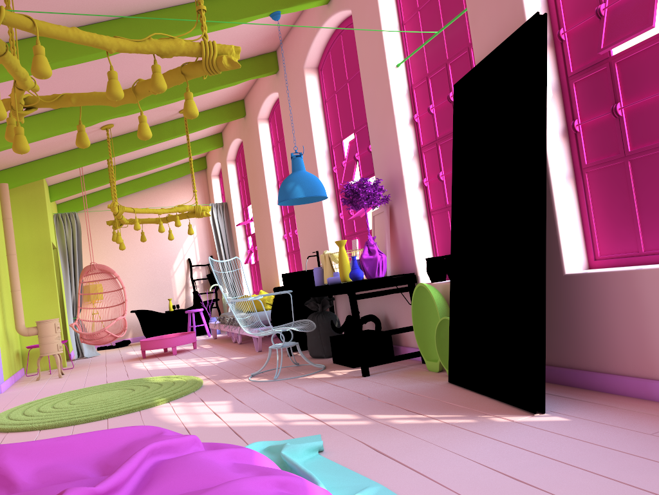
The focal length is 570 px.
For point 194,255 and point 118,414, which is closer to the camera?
point 118,414

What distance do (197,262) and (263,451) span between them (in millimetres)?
10868

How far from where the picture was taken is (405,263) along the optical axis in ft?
17.6

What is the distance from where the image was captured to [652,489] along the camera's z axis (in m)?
2.00

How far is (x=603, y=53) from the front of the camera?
3343 millimetres

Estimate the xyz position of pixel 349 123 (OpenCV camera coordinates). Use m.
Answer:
(0.24, -1.51, 6.62)

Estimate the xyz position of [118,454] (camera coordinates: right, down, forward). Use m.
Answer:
(-0.73, 0.69, 1.98)

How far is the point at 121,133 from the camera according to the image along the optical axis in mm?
9050

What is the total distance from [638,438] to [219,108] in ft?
28.2

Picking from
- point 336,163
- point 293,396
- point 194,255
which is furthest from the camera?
point 194,255

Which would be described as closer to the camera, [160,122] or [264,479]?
[264,479]

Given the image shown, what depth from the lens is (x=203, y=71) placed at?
3.67 metres

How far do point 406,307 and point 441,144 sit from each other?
5.08 feet

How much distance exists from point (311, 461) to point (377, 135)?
3.56 m

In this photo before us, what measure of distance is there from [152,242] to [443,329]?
10.1 m

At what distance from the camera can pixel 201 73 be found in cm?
370

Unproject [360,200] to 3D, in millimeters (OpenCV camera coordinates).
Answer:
(281, -489, 5240)

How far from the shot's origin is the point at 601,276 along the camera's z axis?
129 inches

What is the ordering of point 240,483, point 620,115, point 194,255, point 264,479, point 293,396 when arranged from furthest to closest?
1. point 194,255
2. point 293,396
3. point 620,115
4. point 264,479
5. point 240,483

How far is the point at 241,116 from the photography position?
9940mm

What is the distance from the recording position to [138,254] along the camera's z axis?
43.0 feet

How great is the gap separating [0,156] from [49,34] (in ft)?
18.4

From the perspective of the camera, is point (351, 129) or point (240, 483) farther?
point (351, 129)
